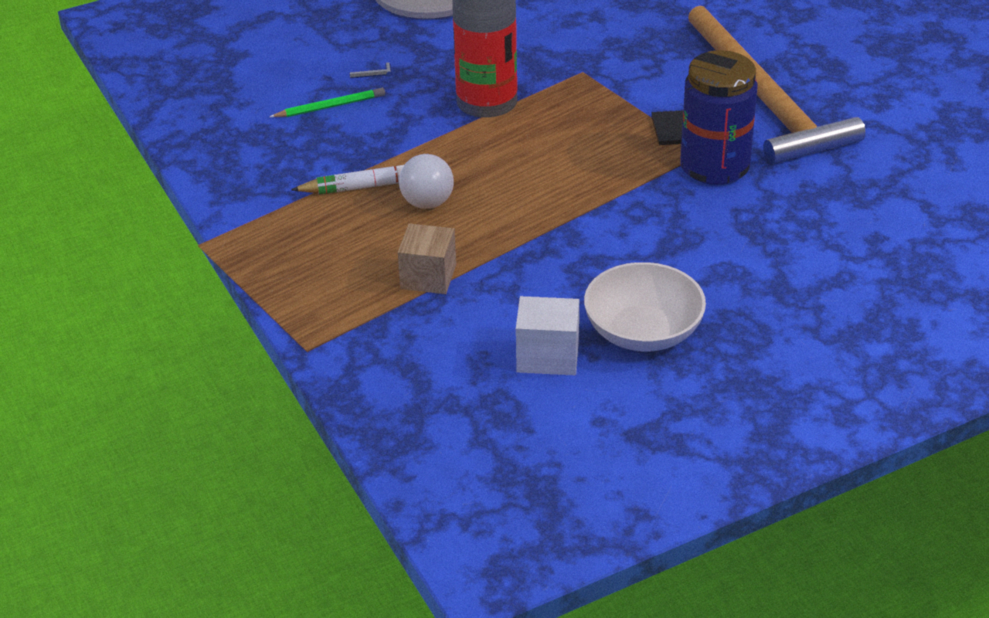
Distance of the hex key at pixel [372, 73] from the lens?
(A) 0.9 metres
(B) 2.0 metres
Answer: (B)
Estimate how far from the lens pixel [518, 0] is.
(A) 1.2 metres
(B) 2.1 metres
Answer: (B)
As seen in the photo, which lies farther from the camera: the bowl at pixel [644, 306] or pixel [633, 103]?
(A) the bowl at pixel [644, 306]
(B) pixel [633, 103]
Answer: (B)
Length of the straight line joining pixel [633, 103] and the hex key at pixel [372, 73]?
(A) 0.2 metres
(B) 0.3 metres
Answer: (B)
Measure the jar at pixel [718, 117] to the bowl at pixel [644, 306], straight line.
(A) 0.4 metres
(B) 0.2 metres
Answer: (B)
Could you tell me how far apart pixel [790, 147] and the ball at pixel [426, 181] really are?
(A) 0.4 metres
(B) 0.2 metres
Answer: (A)
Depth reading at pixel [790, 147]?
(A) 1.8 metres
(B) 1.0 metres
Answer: (A)
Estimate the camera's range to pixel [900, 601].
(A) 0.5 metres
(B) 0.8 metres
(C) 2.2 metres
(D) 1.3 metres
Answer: (C)
